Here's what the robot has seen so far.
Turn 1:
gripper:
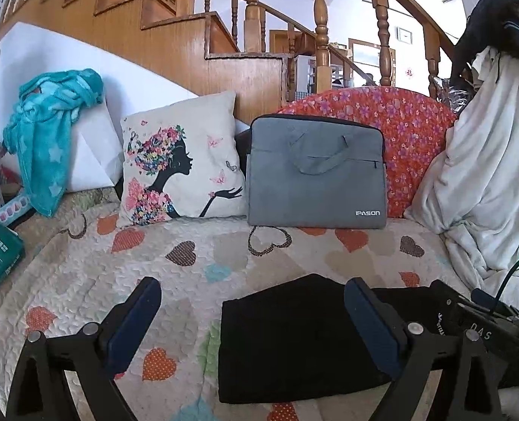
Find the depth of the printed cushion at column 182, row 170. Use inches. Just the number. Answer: 22.0
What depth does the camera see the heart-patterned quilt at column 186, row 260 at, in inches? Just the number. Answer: 18.9
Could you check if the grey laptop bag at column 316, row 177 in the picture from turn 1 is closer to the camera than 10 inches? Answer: no
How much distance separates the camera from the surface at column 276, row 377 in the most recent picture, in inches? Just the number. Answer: 9.7
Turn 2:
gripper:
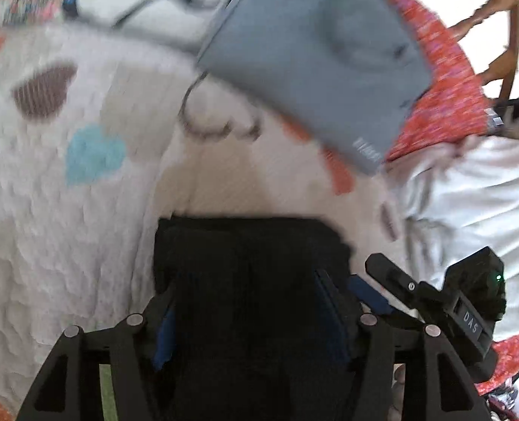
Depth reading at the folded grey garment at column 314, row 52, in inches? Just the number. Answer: 10.3
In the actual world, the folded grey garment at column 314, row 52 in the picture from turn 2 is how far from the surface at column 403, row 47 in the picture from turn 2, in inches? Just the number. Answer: 7.2
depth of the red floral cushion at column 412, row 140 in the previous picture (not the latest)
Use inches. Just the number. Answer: 22.9
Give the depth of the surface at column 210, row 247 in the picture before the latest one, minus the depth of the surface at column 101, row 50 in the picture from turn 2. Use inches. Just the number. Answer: 13.7
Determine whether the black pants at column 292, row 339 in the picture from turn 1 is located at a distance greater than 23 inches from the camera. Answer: no
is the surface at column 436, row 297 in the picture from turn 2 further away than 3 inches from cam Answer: yes
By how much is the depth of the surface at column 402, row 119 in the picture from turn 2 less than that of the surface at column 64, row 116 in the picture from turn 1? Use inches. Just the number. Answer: 3.3
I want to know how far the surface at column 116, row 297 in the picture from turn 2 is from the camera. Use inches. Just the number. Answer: 4.6
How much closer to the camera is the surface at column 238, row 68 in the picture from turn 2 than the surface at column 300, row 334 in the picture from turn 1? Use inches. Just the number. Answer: 1.9
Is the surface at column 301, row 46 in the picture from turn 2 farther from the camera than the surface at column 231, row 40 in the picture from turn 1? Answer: no
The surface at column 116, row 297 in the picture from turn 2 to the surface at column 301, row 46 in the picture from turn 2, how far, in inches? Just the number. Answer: 13.3
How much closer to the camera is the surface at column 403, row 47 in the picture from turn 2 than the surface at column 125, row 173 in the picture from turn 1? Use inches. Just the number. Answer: 12.4
